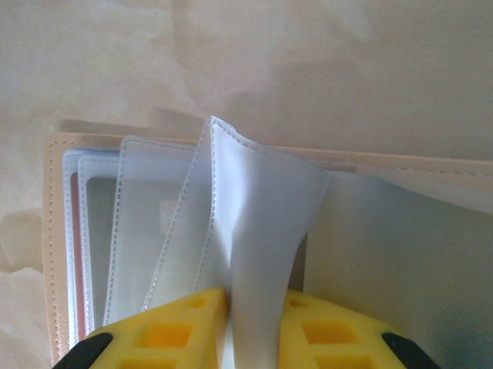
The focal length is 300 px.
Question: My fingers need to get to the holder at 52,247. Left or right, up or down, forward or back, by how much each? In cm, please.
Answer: left by 7.3, up by 0.4, forward by 2.3

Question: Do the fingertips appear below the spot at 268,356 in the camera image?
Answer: no

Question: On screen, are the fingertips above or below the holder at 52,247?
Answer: below

